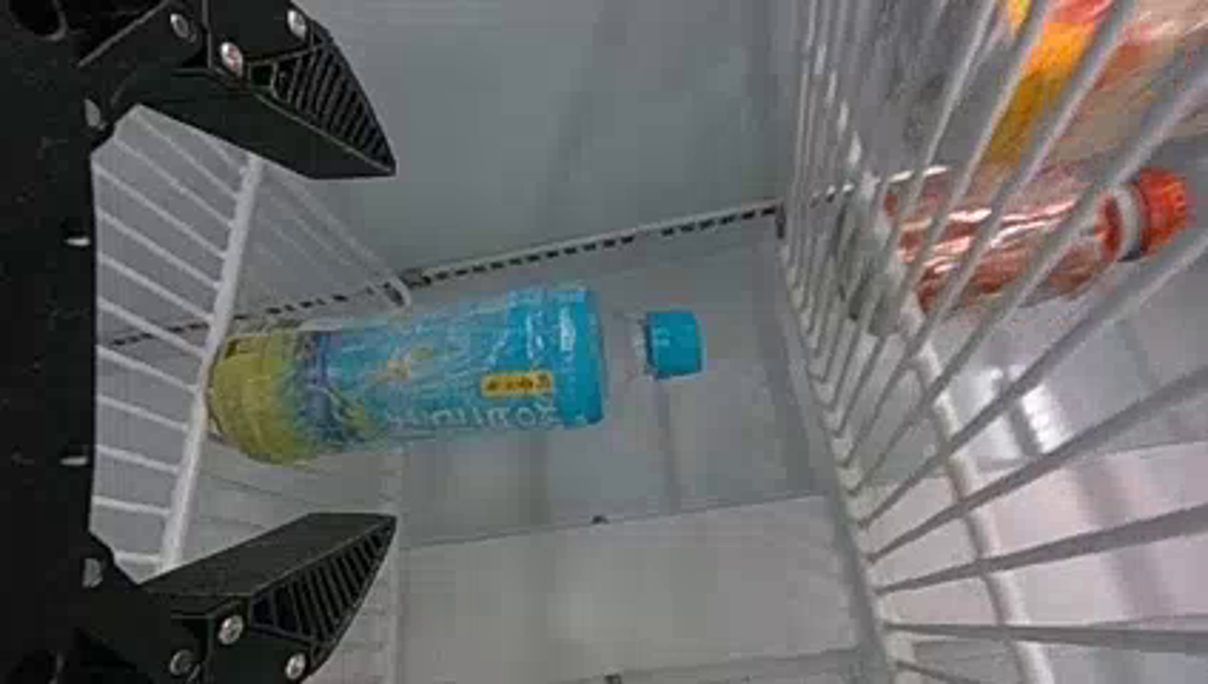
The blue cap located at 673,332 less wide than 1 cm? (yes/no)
No
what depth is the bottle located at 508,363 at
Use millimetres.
~246 mm
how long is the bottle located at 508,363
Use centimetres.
~20.5 cm
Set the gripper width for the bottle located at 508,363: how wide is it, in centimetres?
~5.1 cm
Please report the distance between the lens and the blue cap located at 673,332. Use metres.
~0.262 m
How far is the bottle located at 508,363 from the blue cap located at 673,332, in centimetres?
~7.0 cm
